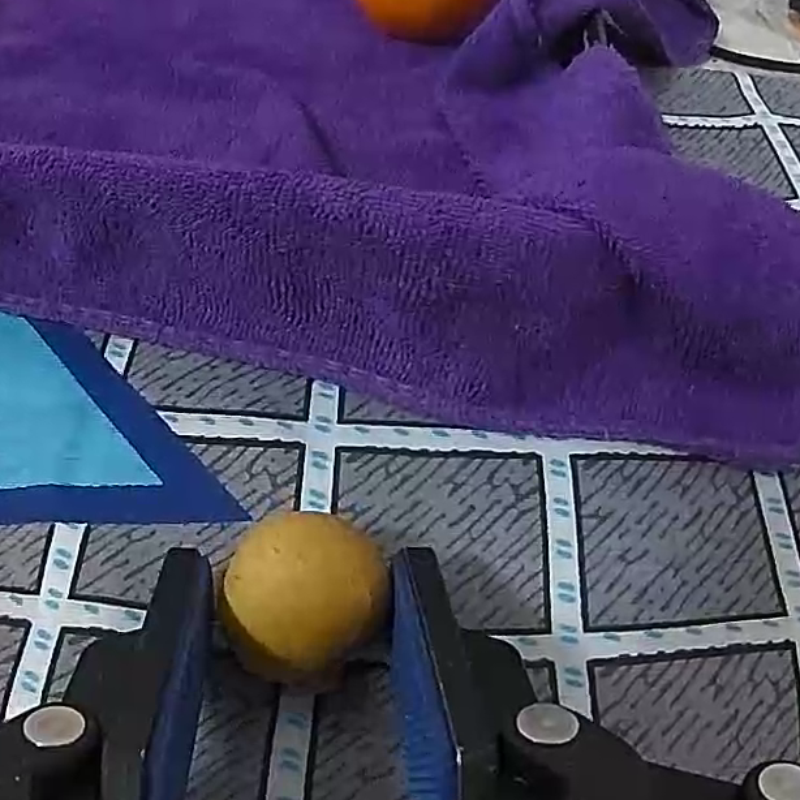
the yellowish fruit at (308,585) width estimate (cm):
2.4
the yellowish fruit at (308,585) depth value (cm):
10.7
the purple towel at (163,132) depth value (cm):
20.0
